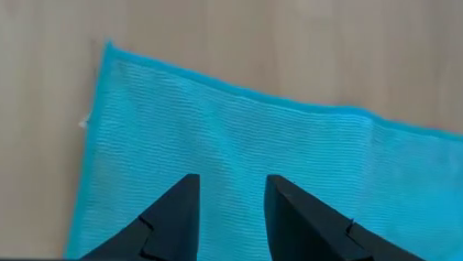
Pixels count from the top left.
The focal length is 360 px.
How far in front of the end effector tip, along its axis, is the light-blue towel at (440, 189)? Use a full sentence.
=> Along the gripper's pointing direction, the light-blue towel lies ahead of the fingertips by 14.0 cm.
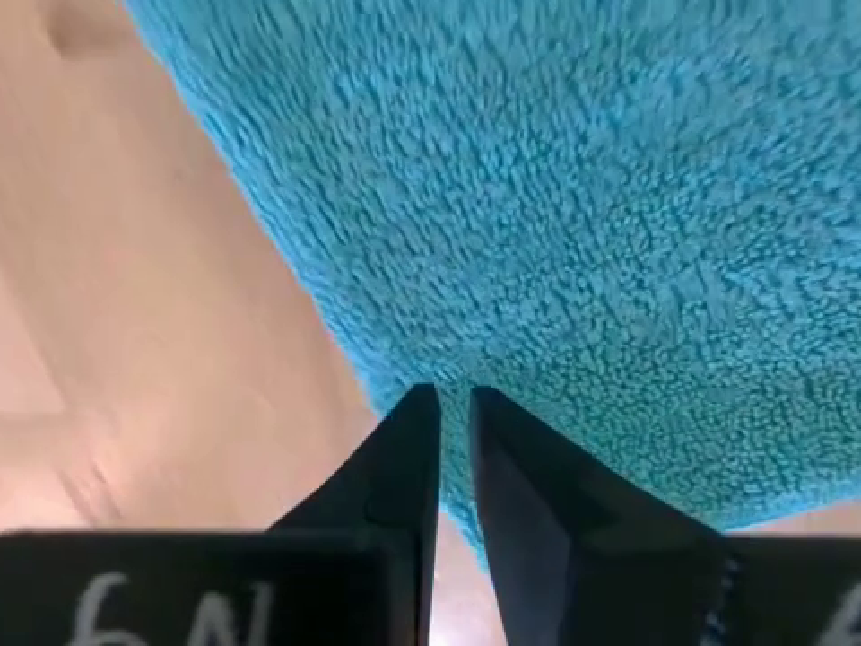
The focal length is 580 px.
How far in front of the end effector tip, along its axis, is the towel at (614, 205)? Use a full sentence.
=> Along the gripper's pointing direction, the towel lies ahead of the fingertips by 2.0 cm.
